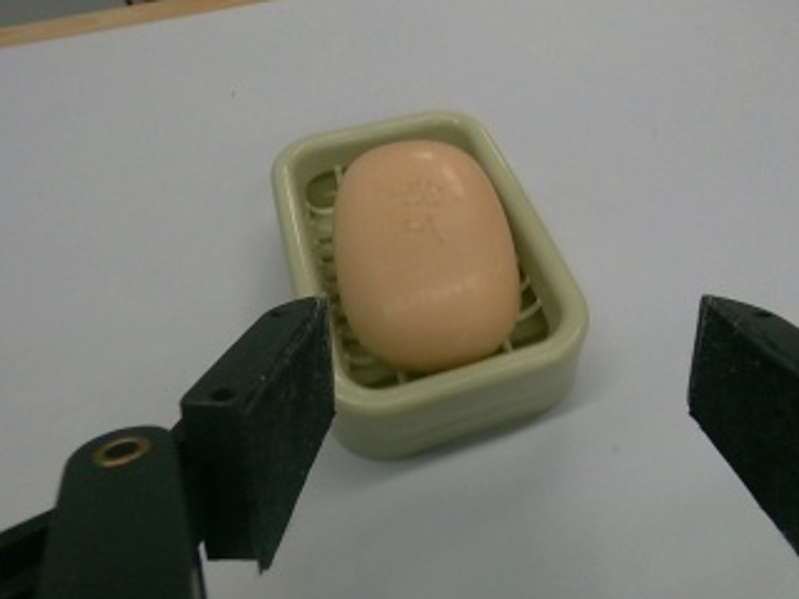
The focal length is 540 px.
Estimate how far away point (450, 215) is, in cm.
16.9
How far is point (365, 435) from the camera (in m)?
0.158
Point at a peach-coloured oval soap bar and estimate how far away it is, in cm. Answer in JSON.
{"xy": [423, 243], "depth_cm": 16.3}
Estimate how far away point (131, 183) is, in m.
0.241
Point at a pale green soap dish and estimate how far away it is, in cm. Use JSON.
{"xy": [405, 410], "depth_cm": 14.9}
